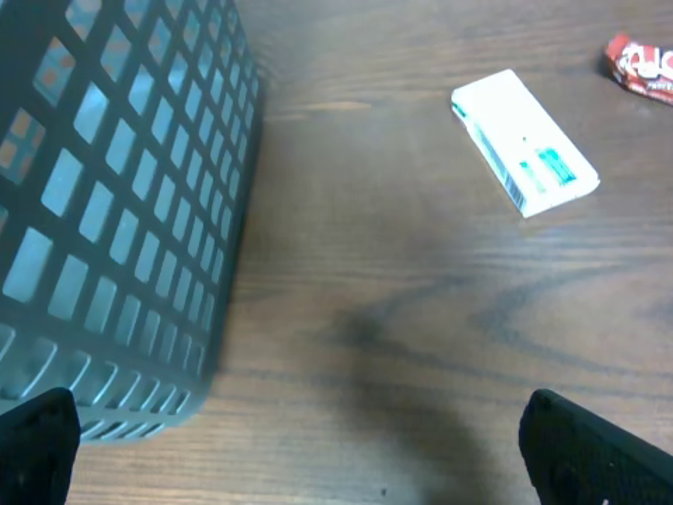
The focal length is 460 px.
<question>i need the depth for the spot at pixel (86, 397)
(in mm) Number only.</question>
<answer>189</answer>
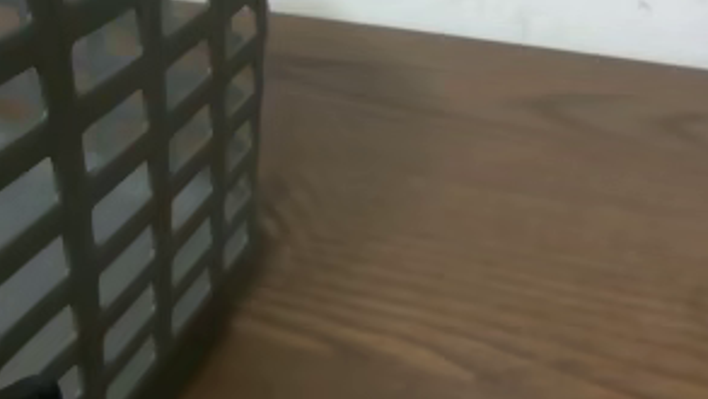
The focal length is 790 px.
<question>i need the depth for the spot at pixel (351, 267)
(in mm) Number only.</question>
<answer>373</answer>
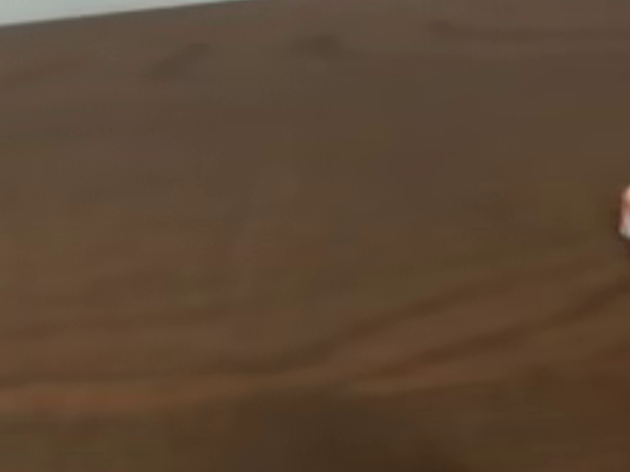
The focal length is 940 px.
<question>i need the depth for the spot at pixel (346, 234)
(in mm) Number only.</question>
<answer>412</answer>
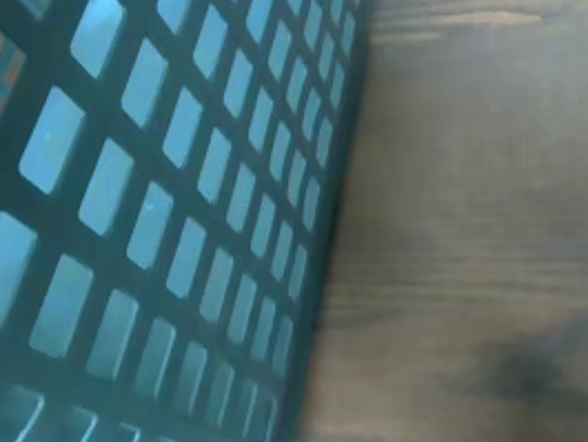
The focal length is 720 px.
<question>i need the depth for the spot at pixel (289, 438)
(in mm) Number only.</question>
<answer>344</answer>
